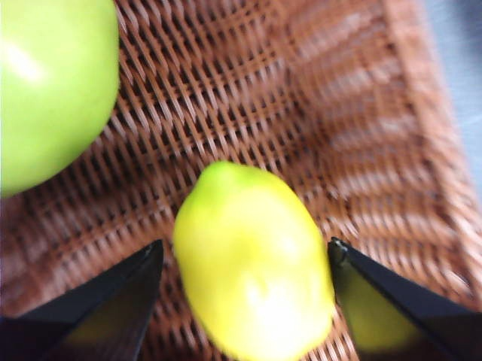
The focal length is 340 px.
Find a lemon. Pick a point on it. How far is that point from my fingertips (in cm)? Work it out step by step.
Where the fingertips would meet: pixel (246, 249), depth ≈ 13.3 cm
Lemon: pixel (252, 263), depth ≈ 11.2 cm
Ahead = object depth - fingertip depth = 11.2 - 13.3 = -2.1 cm
Right of the fingertips ≈ 0.2 cm
Down from the fingertips ≈ 0.0 cm
Distance = √(ahead² + right² + down²) = √((-2.1)² + 0.2² + 0.0²) = 2.1 cm
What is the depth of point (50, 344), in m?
0.07
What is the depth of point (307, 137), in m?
0.17
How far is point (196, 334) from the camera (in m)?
0.17
